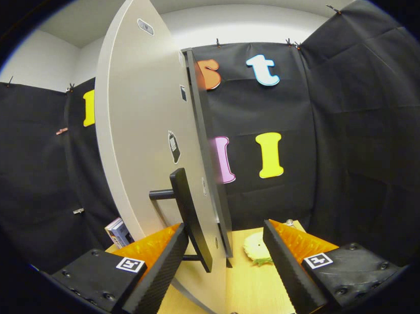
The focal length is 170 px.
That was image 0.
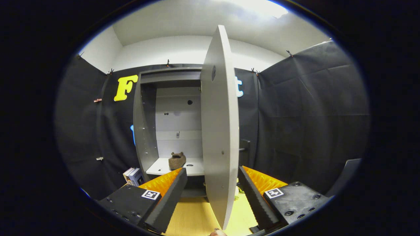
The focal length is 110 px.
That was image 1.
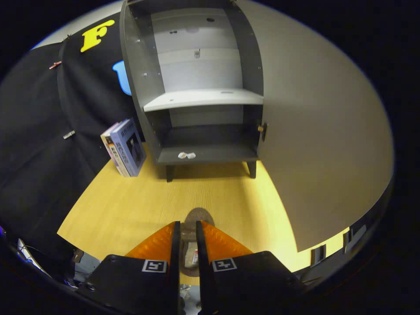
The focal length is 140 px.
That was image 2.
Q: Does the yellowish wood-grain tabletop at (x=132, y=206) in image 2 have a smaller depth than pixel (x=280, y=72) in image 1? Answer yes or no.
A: yes
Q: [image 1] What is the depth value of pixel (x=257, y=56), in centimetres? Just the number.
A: 124.2
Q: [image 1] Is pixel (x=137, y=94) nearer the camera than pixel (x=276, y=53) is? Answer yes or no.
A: yes
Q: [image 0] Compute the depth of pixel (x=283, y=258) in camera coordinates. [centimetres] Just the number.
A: 8.1
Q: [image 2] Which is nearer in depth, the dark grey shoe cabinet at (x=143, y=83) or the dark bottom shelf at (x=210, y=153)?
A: dark grey shoe cabinet
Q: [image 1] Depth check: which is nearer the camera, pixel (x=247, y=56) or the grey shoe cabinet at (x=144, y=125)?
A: grey shoe cabinet at (x=144, y=125)
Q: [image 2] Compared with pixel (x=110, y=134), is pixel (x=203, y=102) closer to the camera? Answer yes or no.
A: yes
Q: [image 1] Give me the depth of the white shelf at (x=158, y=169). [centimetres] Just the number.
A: 49.1
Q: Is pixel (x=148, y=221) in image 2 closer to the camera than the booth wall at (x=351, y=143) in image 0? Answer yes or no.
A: yes
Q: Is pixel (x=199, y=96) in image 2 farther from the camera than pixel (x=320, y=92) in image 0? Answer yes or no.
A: no
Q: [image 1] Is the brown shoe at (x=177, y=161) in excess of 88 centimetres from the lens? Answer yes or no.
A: no
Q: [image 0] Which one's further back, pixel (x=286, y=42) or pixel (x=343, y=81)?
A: pixel (x=286, y=42)
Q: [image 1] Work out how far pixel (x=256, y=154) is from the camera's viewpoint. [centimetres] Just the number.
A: 109.5
